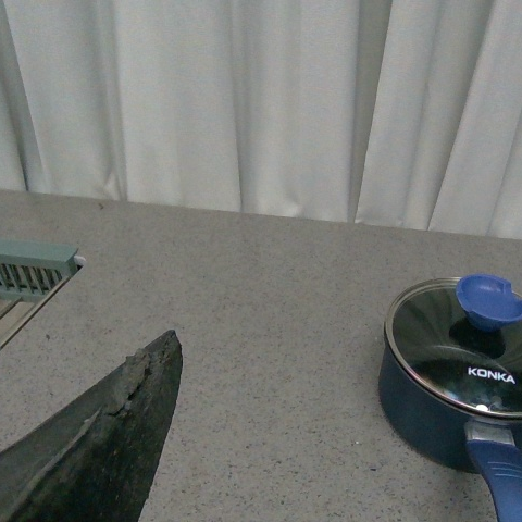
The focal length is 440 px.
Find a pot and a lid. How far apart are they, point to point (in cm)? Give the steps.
Pot: pixel (465, 396), depth ≈ 32.3 cm
Lid: pixel (487, 372), depth ≈ 34.3 cm
Offset across the image ≈ 2.7 cm
Depth offset = 34.3 - 32.3 = 2.0 cm
Straight-line distance = √(offset across the image² + depth offset²) = √(2.7² + 2.0²) = 3.4 cm
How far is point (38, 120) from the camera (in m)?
0.679
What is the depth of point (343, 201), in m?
0.712
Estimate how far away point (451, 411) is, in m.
0.324
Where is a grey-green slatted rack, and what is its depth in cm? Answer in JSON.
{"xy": [16, 274], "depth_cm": 61.4}
